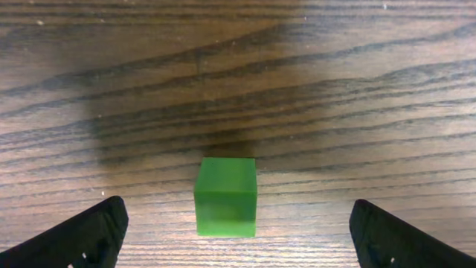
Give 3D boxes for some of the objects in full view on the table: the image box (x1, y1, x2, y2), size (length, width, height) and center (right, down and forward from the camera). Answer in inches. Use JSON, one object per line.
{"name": "green cube", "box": [194, 158, 257, 237], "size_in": [1.0, 0.9, 1.2], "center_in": [-0.2, 1.0, 4.4]}

